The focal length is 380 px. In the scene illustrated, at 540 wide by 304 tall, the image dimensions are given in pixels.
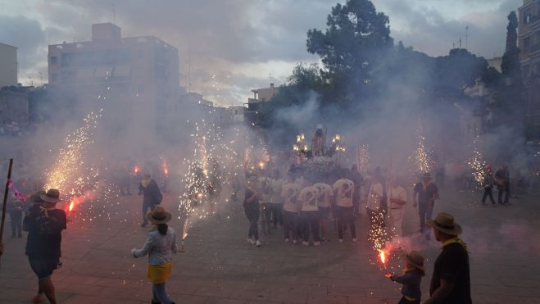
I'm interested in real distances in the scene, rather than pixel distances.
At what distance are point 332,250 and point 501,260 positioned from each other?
3.04 meters

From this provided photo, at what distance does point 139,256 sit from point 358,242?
5.12 m

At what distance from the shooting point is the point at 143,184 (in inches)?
382

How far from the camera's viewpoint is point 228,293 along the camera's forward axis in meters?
5.39

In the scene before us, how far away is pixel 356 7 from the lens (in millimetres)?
22406

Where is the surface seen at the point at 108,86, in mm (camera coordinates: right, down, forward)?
(-10997, -4466, 25891)

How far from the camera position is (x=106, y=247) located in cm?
773

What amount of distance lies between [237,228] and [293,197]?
2.38 m

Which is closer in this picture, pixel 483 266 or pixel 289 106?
pixel 483 266

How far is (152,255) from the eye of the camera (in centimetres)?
455

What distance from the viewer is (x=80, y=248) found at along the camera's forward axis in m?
7.63

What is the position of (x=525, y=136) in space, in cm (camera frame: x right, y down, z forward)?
(1387, -84, 2062)

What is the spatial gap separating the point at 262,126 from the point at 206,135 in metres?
7.82

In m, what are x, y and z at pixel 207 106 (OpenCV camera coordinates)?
(-5.54, -4.08, 33.78)

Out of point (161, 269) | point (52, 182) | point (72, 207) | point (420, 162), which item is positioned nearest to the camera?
point (161, 269)

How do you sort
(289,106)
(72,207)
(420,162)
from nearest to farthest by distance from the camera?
(72,207)
(420,162)
(289,106)

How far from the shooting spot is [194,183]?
13727 millimetres

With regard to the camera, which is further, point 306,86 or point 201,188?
point 306,86

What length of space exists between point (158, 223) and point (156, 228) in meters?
0.10

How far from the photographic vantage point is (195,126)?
985 inches

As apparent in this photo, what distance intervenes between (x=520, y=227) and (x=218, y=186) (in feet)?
27.6

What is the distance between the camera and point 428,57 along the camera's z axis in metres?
22.1

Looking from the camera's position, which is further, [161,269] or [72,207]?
[72,207]
